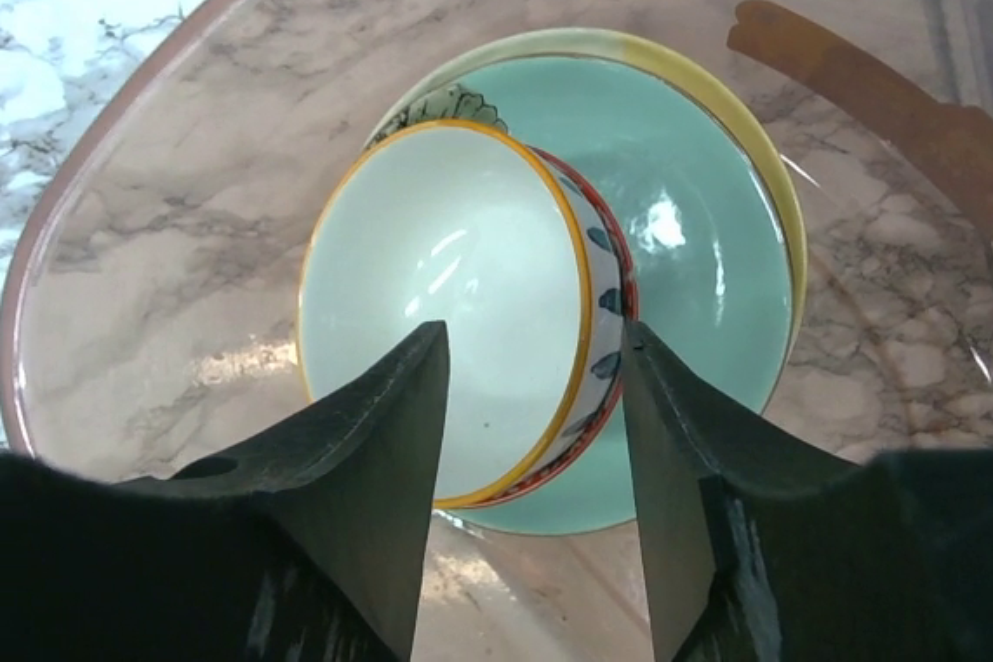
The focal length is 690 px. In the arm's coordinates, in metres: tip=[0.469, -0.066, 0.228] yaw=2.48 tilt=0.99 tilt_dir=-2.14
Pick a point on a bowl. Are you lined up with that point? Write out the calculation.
Bowl: pixel (454, 264)
Going straight down, the gripper lands at: (565, 335)
Error right in the image ≈ -0.036 m
Error up in the image ≈ 0.022 m
Image right, in the arm's axes = (cos(yaw), sin(yaw)) = (cos(2.48), sin(2.48)) = (-0.789, 0.614)
Image up, in the arm's axes = (-sin(yaw), cos(yaw)) = (-0.614, -0.789)
Move = error right × image right + error up × image up = -0.036 × (-0.789, 0.614) + 0.022 × (-0.614, -0.789) = (0.015, -0.039) m
Target = tip + move = (0.469, -0.066) + (0.015, -0.039) = (0.484, -0.105) m
Distance to move = √(0.015² + (-0.039)²) = 0.042 m
Lined up (within 0.02 m)? 0.042 ≥ 0.02, so no
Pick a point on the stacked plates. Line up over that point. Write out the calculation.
Stacked plates: pixel (778, 176)
Going straight down, the gripper lands at: (565, 335)
Error right in the image ≈ 0.079 m
Error up in the image ≈ 0.064 m
Image right, in the arm's axes = (cos(yaw), sin(yaw)) = (cos(2.48), sin(2.48)) = (-0.789, 0.614)
Image up, in the arm's axes = (-sin(yaw), cos(yaw)) = (-0.614, -0.789)
Move = error right × image right + error up × image up = 0.079 × (-0.789, 0.614) + 0.064 × (-0.614, -0.789) = (-0.102, -0.002) m
Target = tip + move = (0.469, -0.066) + (-0.102, -0.002) = (0.367, -0.068) m
Distance to move = √((-0.102)² + (-0.002)²) = 0.102 m
Lined up to begin with (within 0.02 m)? 0.102 ≥ 0.02, so no
